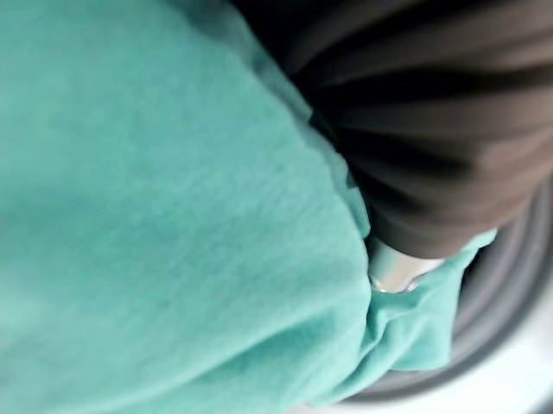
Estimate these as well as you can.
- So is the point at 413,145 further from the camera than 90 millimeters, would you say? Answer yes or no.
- No.
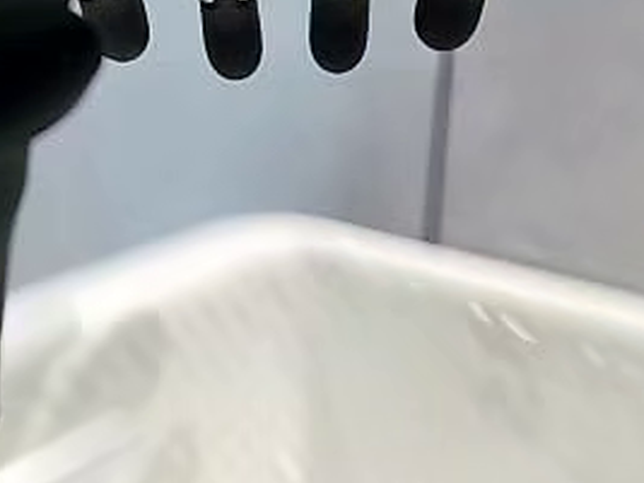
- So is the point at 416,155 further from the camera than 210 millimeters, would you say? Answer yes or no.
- Yes.
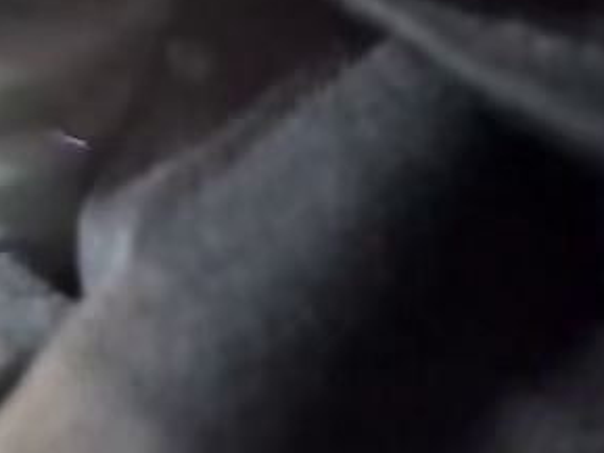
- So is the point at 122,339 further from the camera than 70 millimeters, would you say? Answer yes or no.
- No.
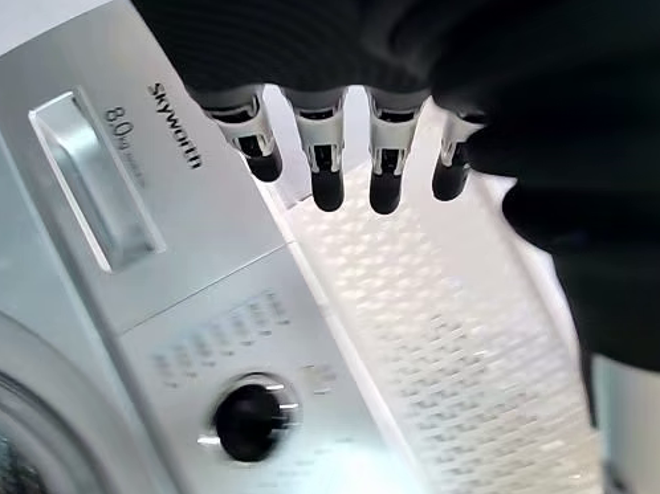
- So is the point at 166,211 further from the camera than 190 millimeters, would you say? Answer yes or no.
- Yes.
